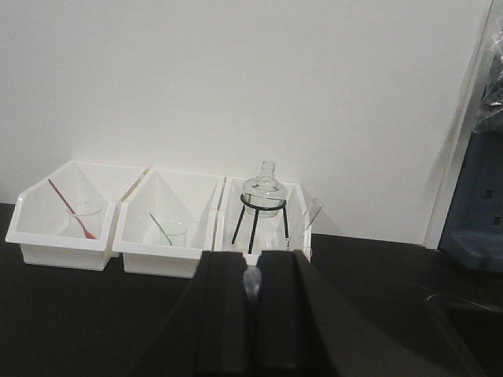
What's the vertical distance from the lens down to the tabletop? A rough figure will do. 387 mm
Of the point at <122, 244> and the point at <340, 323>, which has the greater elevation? The point at <340, 323>
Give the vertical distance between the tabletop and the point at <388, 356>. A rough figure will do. 337 mm
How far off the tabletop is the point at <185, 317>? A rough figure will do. 327 mm
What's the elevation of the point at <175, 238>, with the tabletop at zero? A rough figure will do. 51 mm
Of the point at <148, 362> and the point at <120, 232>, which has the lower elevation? The point at <120, 232>
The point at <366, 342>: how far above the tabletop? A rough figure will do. 336 mm
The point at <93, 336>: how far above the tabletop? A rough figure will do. 0 mm
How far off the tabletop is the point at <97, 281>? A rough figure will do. 0 mm
